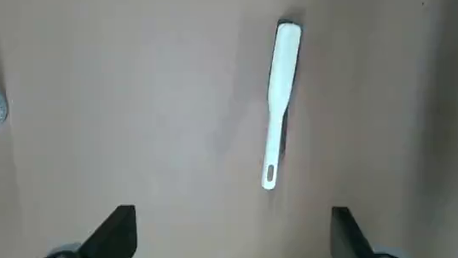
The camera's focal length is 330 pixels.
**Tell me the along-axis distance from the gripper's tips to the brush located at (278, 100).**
Looks like 40.1 cm.

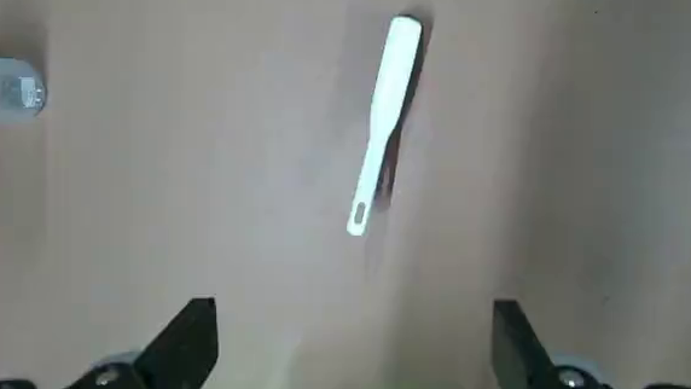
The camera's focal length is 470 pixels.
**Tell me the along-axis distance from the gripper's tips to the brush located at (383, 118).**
Looks like 44.0 cm.

